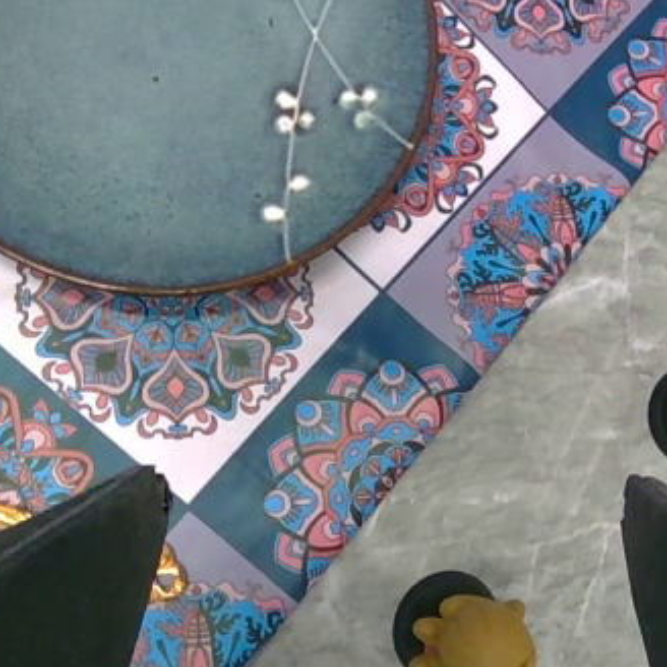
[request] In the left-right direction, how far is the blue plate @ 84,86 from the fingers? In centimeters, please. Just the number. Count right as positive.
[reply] -12.4
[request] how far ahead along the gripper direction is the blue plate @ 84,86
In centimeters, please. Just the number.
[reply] 19.4
